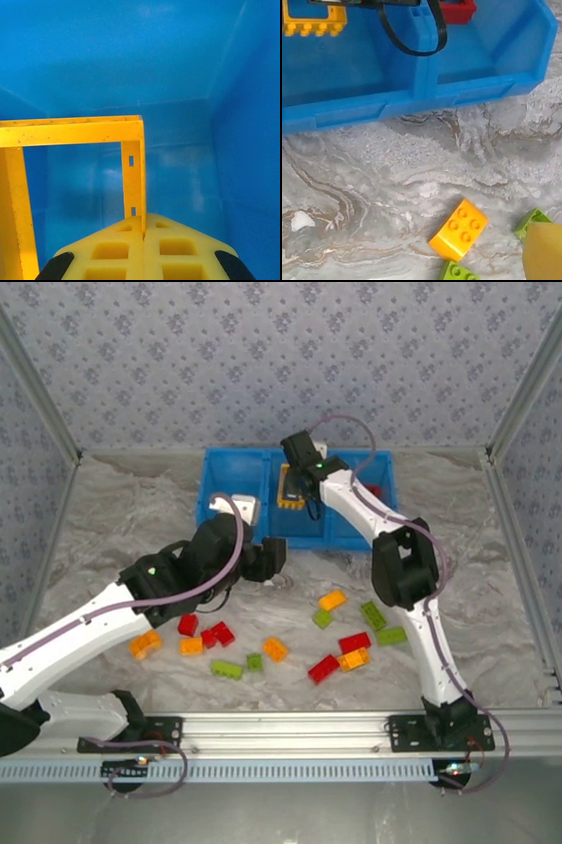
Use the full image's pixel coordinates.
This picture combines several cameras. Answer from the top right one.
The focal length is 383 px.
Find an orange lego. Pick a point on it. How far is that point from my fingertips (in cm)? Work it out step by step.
Where the fingertips would meet: at (391, 244), depth ≈ 9.3 cm
Orange lego: at (458, 229), depth ≈ 36.5 cm
Ahead = object depth − fingertip depth = 36.5 − 9.3 = 27.2 cm
Right of the fingertips ≈ 6.8 cm
Down from the fingertips ≈ 8.9 cm
Total distance = √(ahead² + right² + down²) = √(27.2² + 6.8² + 8.9²) = 29.4 cm
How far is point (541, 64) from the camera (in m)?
0.417
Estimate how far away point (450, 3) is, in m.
0.515
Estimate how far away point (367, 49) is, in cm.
46.5
